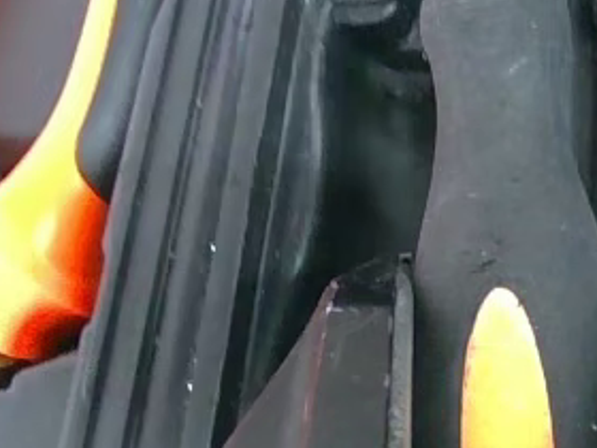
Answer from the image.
how far pixel (561, 308) from pixel (391, 314)
Answer in mm. A rough figure will do.
=> Just about 16 millimeters.
how far pixel (178, 444) from pixel (303, 408)
Answer in mm. A rough figure will do.
=> Just about 40 millimeters.
how far pixel (497, 248) from pixel (71, 148)
Answer in mm. A rough figure will do.
=> Just about 70 millimeters.
